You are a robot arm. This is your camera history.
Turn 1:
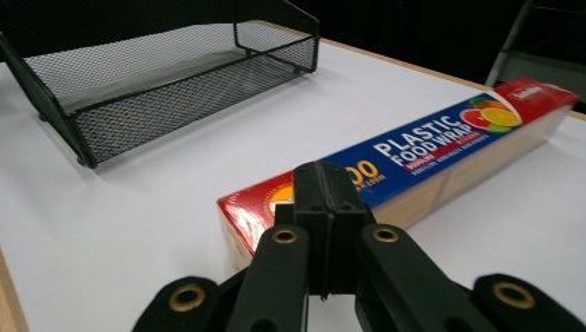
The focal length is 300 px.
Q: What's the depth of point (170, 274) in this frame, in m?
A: Around 0.192 m
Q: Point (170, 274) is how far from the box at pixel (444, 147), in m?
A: Around 0.205 m
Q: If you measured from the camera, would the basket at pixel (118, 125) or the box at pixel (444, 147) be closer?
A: The box
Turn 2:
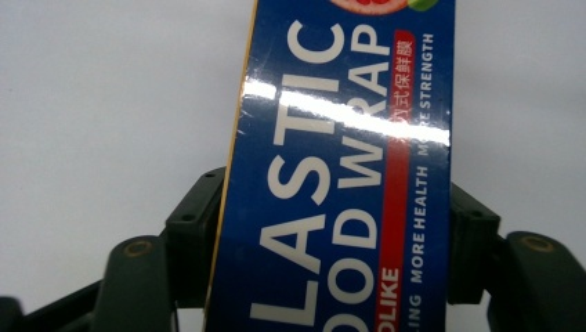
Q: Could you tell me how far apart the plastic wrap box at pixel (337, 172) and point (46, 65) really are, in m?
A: Around 0.150 m
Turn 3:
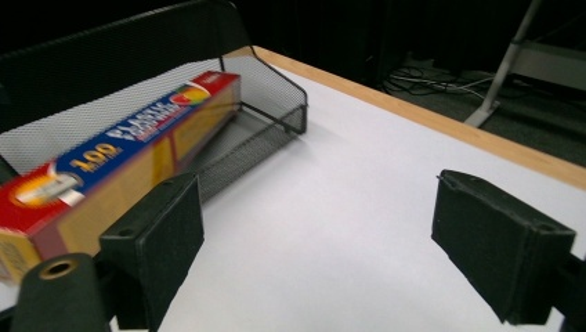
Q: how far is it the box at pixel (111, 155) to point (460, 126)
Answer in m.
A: Around 0.463 m
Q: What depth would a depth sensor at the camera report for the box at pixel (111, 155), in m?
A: Around 0.251 m
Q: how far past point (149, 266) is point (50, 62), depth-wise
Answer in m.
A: Around 0.263 m
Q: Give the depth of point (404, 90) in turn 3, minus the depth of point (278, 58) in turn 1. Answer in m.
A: 1.467 m
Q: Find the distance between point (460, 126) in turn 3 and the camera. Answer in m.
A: Around 0.459 m
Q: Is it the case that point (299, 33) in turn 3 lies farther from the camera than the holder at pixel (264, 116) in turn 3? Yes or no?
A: Yes
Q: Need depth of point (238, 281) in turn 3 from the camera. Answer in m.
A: Around 0.276 m
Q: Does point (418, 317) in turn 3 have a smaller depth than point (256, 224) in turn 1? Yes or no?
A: No
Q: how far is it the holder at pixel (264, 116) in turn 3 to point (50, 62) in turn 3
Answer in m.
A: Around 0.265 m
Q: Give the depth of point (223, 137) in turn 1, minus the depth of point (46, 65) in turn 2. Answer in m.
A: 0.172 m
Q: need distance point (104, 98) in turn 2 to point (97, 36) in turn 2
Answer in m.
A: Around 0.031 m
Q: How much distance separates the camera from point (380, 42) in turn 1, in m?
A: Around 1.689 m
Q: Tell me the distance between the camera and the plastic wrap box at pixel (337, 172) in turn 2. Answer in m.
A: Around 0.060 m
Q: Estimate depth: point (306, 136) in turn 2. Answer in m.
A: Around 0.061 m
